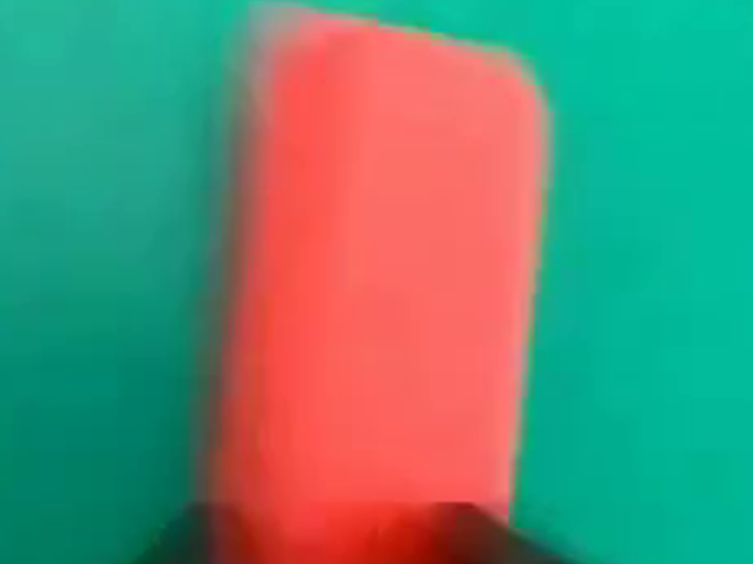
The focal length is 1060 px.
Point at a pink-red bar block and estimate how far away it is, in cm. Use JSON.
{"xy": [373, 311], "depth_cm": 10.6}
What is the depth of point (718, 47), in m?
0.126
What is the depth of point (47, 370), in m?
0.110
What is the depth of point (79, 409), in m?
0.111
